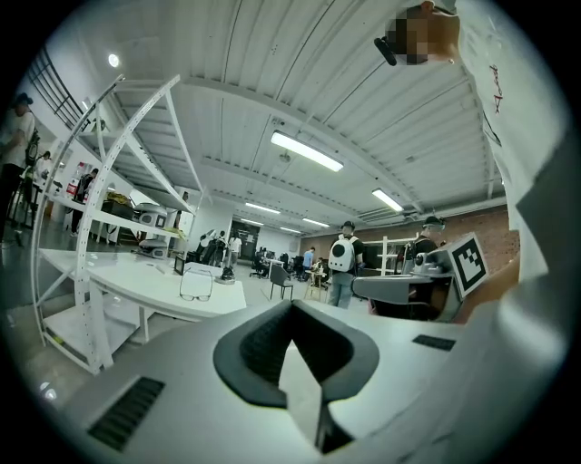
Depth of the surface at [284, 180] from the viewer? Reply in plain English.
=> The camera sees the surface at [284, 180] at a depth of 134.6 inches.
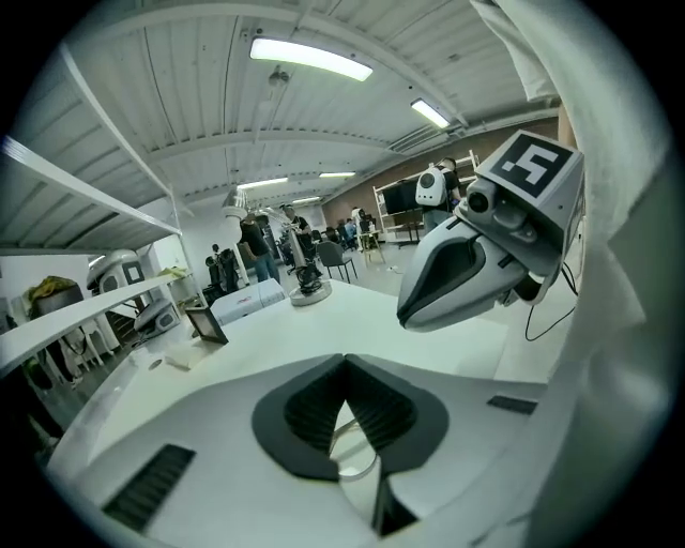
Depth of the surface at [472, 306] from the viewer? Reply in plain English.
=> The camera sees the surface at [472, 306] at a depth of 3.6 inches.
